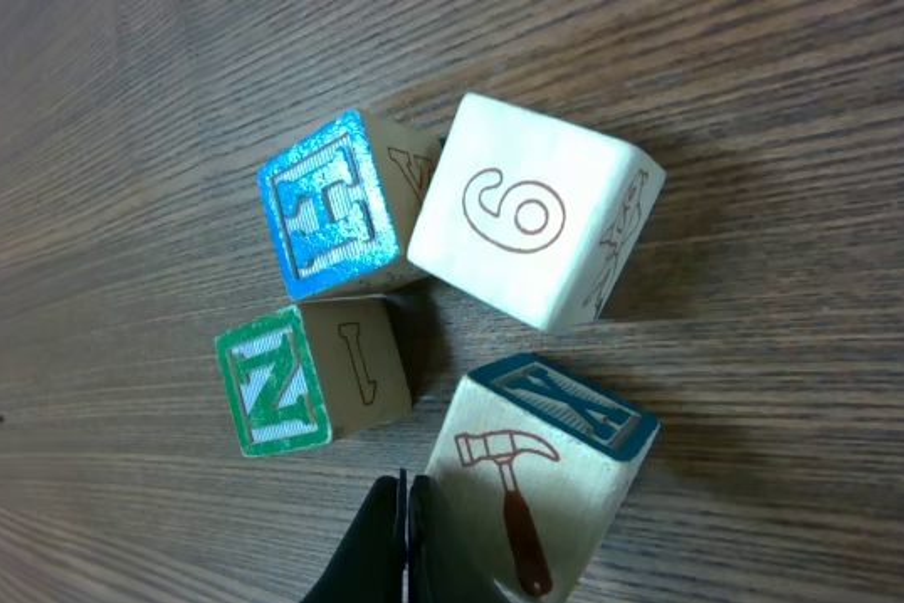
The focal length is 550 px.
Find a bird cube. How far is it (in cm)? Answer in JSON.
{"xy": [545, 187], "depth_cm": 8.2}
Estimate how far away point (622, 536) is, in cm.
10.8
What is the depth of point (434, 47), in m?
0.125
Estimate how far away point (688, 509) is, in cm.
10.1
